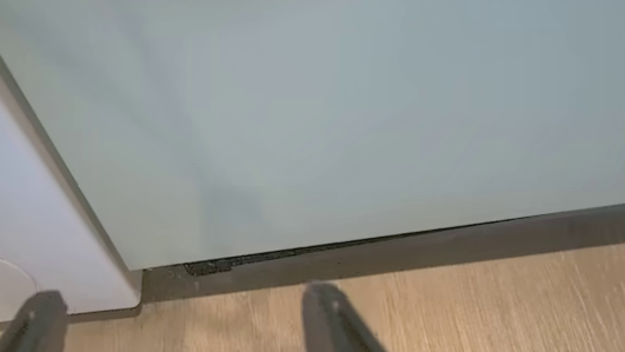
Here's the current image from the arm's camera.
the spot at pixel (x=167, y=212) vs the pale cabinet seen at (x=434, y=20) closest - The pale cabinet seen at (x=434, y=20).
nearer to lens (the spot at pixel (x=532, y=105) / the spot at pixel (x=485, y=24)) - The spot at pixel (x=485, y=24).
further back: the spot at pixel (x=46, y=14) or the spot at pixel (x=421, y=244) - The spot at pixel (x=421, y=244).
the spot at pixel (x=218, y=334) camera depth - 40.2 centimeters.
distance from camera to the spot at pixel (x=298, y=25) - 22.1 centimeters.
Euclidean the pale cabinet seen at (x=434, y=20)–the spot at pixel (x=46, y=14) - 14.2 centimeters.
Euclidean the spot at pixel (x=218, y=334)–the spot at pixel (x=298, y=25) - 25.5 centimeters.
